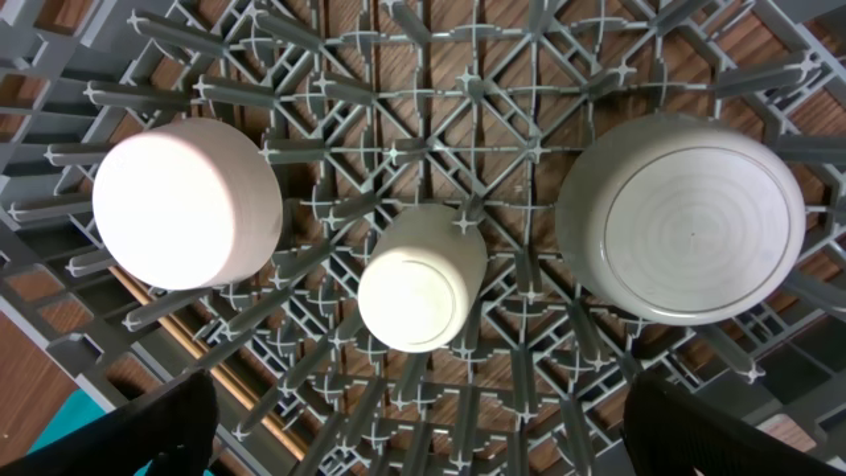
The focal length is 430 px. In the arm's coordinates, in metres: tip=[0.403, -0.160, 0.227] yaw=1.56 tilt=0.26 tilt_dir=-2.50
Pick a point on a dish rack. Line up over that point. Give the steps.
Dish rack: at (529, 79)
Going straight down, the gripper lands at: (463, 245)
Offset right in the picture ~ 0.035 m
Offset up in the picture ~ 0.094 m
Picture right, in the arm's axes = (cos(yaw), sin(yaw)) = (cos(1.56), sin(1.56)) = (0.011, 1.000)
Picture up, in the arm's axes = (-sin(yaw), cos(yaw)) = (-1.000, 0.011)
Move = offset right * picture right + offset up * picture up = 0.035 * (0.011, 1.000) + 0.094 * (-1.000, 0.011) = (-0.094, 0.036) m
Target = tip + move = (0.403, -0.160) + (-0.094, 0.036) = (0.309, -0.124) m
Length of the move = sqrt((-0.094)**2 + 0.036**2) = 0.101 m
Lined up already (within 0.02 m)? 0.101 >= 0.02, so no
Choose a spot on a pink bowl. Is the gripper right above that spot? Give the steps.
Pink bowl: at (185, 205)
Going straight down, the gripper lands at: (463, 245)
Offset right in the picture ~ -0.166 m
Offset up in the picture ~ 0.016 m
Picture right, in the arm's axes = (cos(yaw), sin(yaw)) = (cos(1.56), sin(1.56)) = (0.011, 1.000)
Picture up, in the arm's axes = (-sin(yaw), cos(yaw)) = (-1.000, 0.011)
Move = offset right * picture right + offset up * picture up = -0.166 * (0.011, 1.000) + 0.016 * (-1.000, 0.011) = (-0.018, -0.166) m
Target = tip + move = (0.403, -0.160) + (-0.018, -0.166) = (0.385, -0.326) m
Length of the move = sqrt((-0.018)**2 + (-0.166)**2) = 0.167 m
Lined up (within 0.02 m)? 0.167 >= 0.02, so no
